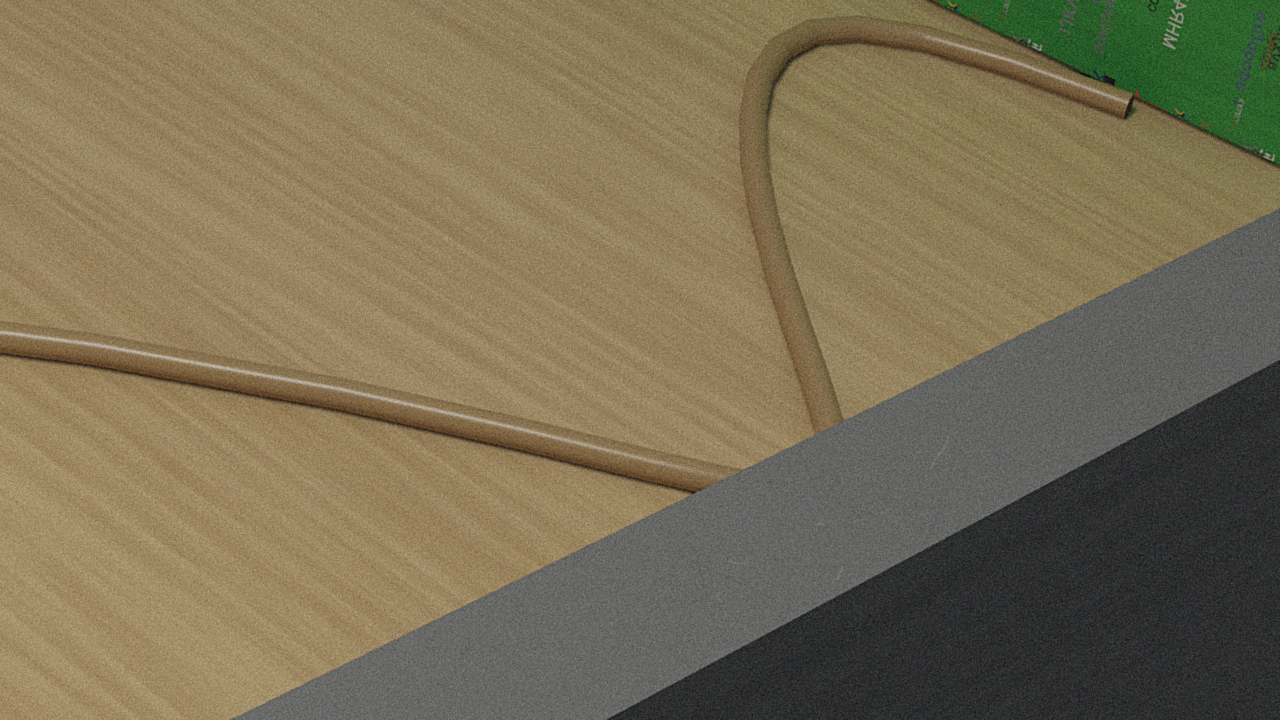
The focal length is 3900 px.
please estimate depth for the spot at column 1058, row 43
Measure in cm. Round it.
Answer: around 81 cm
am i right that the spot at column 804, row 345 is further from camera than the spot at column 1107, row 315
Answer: yep
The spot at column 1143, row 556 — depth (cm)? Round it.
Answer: around 43 cm
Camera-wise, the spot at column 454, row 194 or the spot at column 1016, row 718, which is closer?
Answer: the spot at column 1016, row 718
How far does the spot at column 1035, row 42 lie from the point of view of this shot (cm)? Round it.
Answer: around 81 cm
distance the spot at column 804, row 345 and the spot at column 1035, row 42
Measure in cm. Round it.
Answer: around 15 cm
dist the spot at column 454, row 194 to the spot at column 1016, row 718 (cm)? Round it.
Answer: around 32 cm
